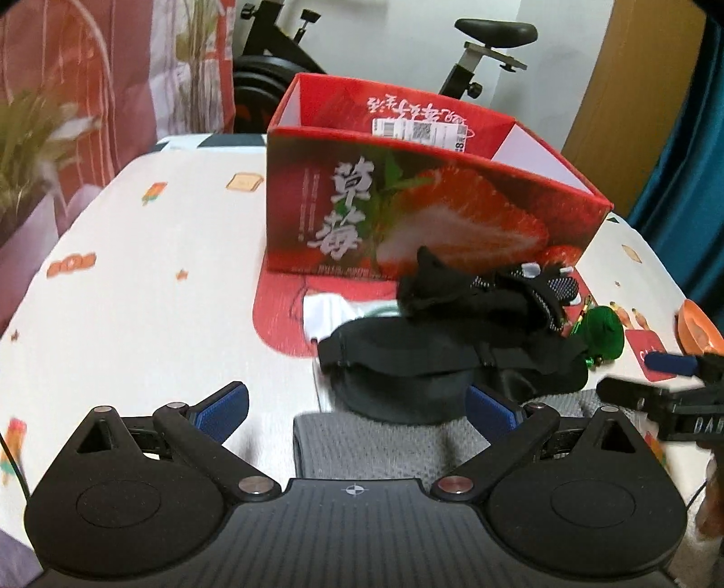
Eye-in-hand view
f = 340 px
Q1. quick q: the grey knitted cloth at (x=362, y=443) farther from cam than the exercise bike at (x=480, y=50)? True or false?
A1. False.

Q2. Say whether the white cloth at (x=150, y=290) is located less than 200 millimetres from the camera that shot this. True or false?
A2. False.

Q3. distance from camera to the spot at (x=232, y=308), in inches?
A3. 9.7

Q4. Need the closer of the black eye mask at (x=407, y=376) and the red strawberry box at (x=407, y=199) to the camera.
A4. black eye mask

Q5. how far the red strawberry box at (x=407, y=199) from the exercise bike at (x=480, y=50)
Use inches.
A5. 33.7

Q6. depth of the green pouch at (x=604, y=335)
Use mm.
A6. 238

